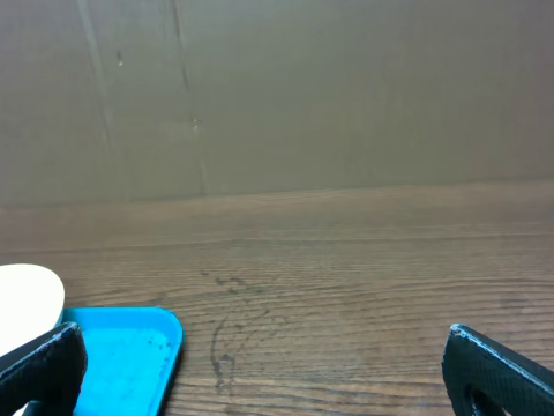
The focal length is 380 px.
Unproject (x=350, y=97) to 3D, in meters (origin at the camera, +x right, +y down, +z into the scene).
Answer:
(0.108, -0.163, 0.558)

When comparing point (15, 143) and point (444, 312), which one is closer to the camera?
point (444, 312)

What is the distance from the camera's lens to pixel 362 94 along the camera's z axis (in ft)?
1.821

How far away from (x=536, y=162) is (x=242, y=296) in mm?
499

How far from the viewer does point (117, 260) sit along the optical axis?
478 mm

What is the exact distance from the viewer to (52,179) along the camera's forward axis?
0.646m

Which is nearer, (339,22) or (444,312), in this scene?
(444,312)

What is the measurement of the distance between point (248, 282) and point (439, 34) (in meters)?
0.418

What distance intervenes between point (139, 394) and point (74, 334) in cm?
24.0

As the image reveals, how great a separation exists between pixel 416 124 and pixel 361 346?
1.222 feet

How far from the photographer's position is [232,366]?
0.314 metres

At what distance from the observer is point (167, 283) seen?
42.5 centimetres

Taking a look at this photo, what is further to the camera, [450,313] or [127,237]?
[127,237]

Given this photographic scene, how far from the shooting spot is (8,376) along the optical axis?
0.217 feet

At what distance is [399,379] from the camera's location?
0.291m

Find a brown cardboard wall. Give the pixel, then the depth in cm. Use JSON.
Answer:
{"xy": [358, 93], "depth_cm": 55.5}

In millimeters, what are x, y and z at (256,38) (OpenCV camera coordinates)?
(-29, -241, 530)

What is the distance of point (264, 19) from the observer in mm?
518
